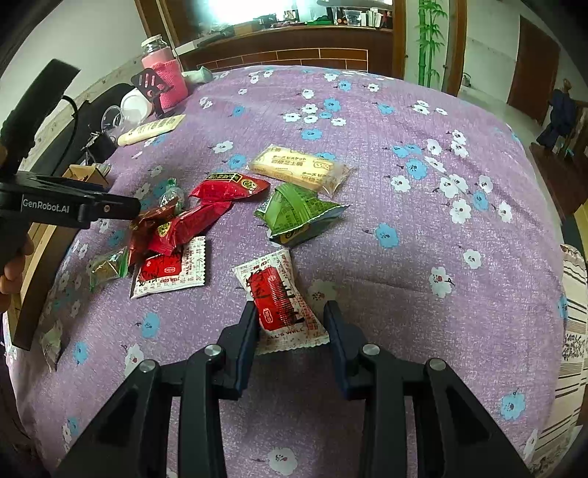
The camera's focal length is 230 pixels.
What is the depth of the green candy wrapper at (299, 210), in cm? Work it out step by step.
True size: about 4.1 cm
Edge pixels: (272, 241), (316, 192)
Size in pixels = sqrt((316 - 272)^2 + (241 - 192)^2) = 66 px
Depth = focal length * true size / size in pixels = 230 * 4.1 / 66 = 14.3 cm
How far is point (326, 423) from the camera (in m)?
0.094
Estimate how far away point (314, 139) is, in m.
0.219
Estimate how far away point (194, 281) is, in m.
0.147
